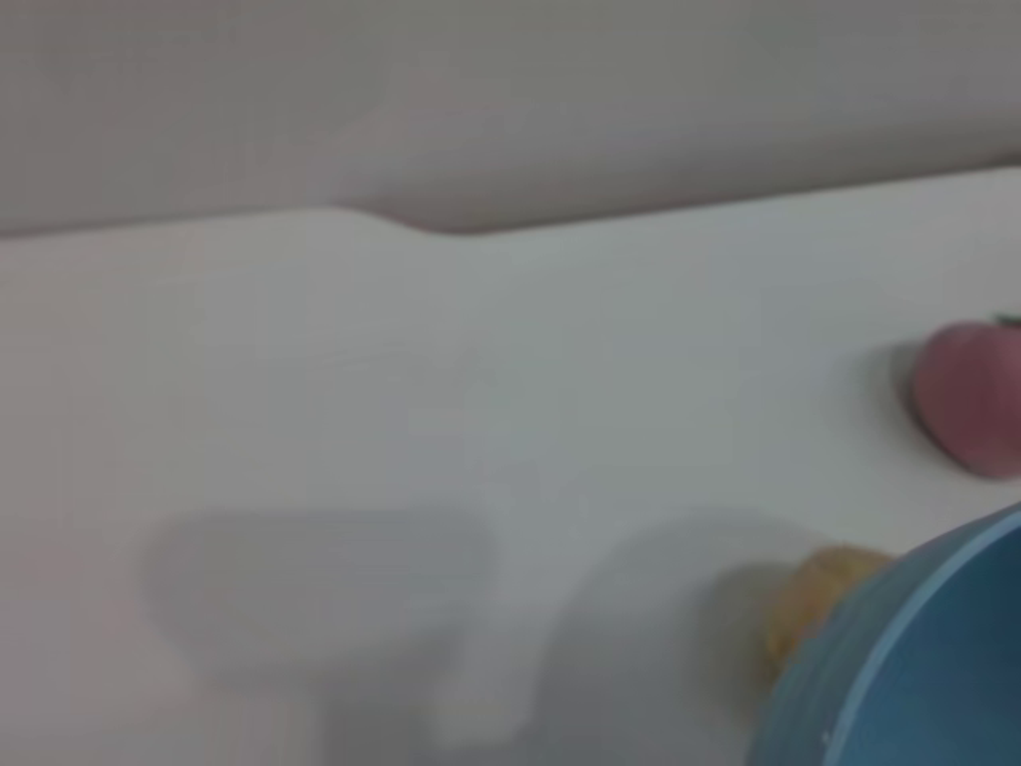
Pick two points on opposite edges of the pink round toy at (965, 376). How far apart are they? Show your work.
True span ≈ 5.2 cm
Opposite edges: (965, 324), (965, 466)
Span in pixels = 466 - 324 = 142 px
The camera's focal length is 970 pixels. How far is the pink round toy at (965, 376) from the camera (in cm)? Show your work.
Depth = focal length × true span / span in pixels = 970 × 5.2 / 142 = 35.5 cm
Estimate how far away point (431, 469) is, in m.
0.326
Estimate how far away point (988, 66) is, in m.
0.435
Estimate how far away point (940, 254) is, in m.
0.430
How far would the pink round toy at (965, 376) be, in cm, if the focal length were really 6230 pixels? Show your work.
Depth = focal length × true span / span in pixels = 6230 × 5.2 / 142 = 228.1 cm
